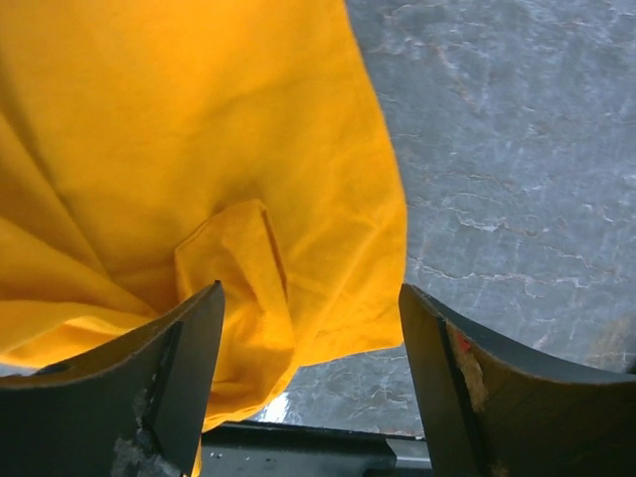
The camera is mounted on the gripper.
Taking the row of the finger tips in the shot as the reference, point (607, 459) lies below it.
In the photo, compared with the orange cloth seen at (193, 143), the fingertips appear lower.
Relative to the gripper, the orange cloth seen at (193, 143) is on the left.
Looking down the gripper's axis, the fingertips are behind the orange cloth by 7 centimetres.
